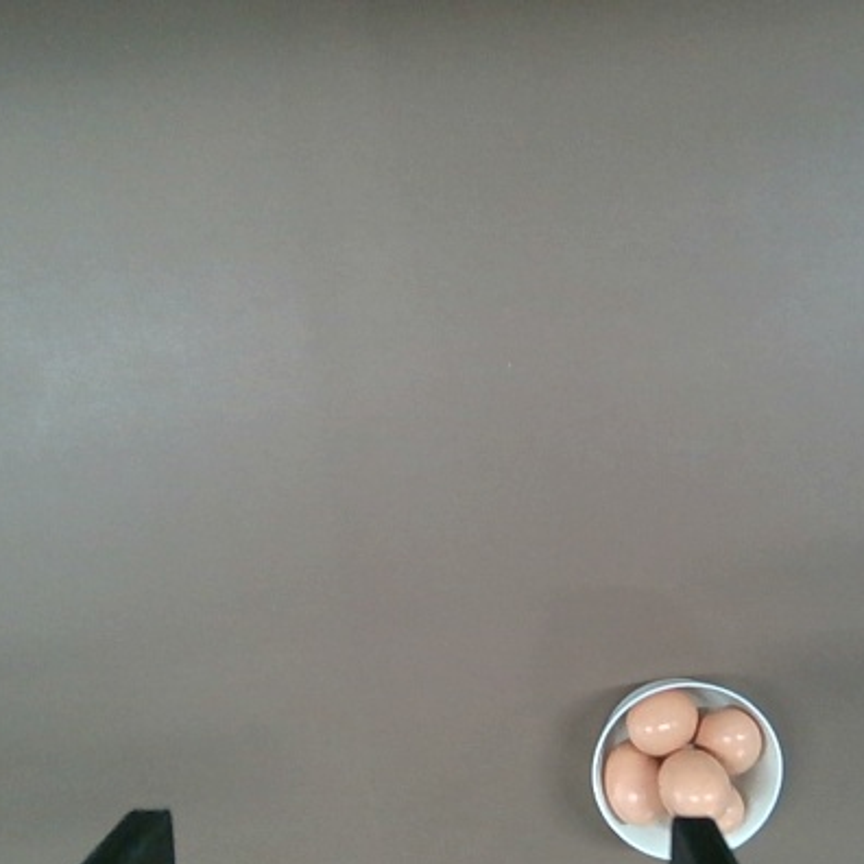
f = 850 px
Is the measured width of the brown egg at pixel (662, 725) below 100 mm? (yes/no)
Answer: Yes
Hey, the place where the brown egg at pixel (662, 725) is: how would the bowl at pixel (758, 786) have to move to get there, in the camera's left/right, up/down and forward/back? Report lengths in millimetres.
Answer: left by 65, up by 43 and back by 17
